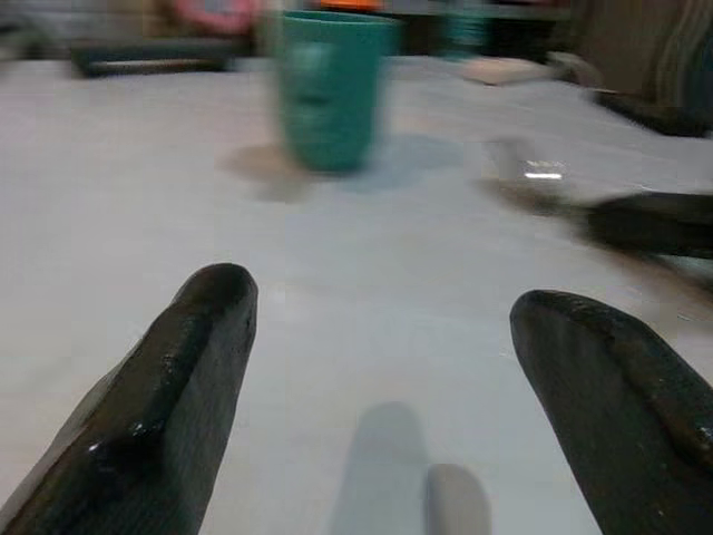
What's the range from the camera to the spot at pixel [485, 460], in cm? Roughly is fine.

Roughly 14 cm.

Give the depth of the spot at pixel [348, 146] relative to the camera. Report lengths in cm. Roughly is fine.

The depth is 30 cm.

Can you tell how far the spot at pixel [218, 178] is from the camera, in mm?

Maybe 306 mm.

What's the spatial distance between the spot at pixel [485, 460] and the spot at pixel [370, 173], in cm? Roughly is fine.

Best guess: 23 cm.

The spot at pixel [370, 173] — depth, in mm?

It's about 328 mm away.

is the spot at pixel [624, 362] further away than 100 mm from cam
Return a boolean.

false

